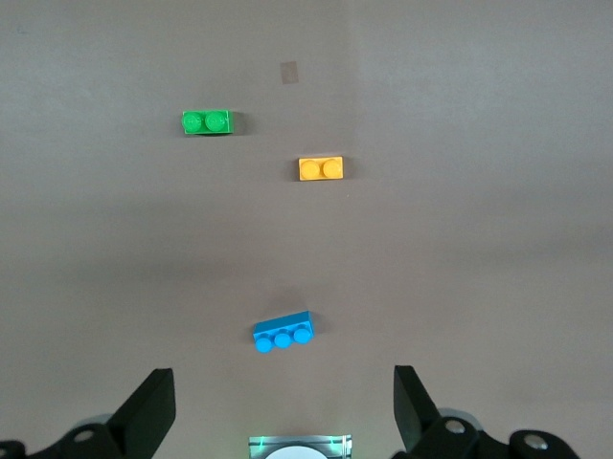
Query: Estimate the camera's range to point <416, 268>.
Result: Maybe 24.3 inches.
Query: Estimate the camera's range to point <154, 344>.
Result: Maybe 25.3 inches.
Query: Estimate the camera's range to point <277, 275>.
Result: Maybe 24.2 inches.
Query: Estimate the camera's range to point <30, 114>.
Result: Maybe 21.3 inches.
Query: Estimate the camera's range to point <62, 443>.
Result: Maybe 3.9 inches.
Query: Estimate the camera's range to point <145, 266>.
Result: Maybe 23.8 inches.
